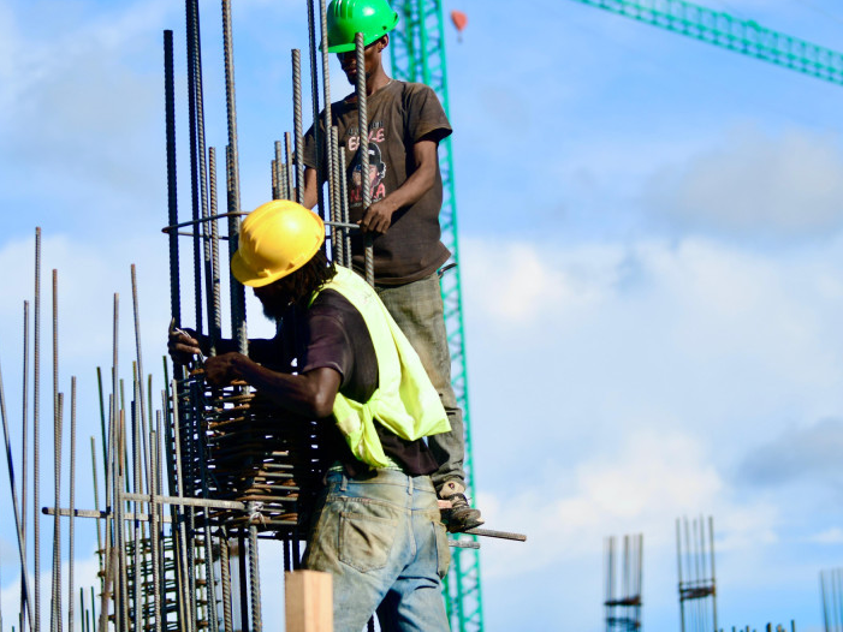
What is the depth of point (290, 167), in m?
15.57
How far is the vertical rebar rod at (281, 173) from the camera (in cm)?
1573.9
